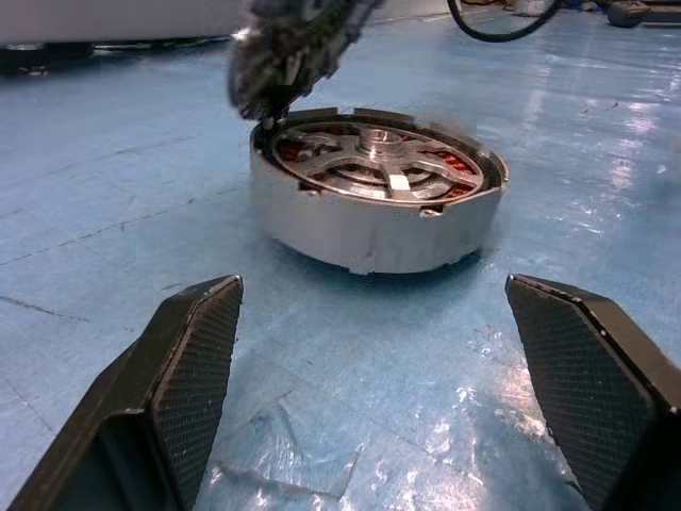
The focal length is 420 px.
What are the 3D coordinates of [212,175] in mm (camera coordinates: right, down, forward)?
(-70, -45, 227)

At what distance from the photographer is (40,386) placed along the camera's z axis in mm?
110

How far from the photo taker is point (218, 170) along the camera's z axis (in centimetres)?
23.1

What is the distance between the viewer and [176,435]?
0.067 meters

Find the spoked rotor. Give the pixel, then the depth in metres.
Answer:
[377,161], 0.157 metres

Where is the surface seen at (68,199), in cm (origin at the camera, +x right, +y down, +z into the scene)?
(-13.4, -2.9, 20.4)

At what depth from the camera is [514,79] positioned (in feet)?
1.402

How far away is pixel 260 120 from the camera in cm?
16.9

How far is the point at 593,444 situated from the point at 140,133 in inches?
12.09

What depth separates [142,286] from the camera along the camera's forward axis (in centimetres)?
14.6

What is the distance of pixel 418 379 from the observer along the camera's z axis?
113 mm

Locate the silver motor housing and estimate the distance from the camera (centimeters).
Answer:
(372, 229), 12.6 centimeters

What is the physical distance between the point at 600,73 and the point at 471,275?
436mm

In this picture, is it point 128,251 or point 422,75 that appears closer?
point 128,251

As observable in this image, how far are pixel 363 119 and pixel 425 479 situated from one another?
0.518 feet

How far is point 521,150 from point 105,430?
26.0cm

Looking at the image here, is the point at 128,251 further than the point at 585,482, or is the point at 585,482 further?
the point at 128,251

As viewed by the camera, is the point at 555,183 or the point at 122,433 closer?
the point at 122,433

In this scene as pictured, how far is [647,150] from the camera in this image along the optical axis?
0.256 meters
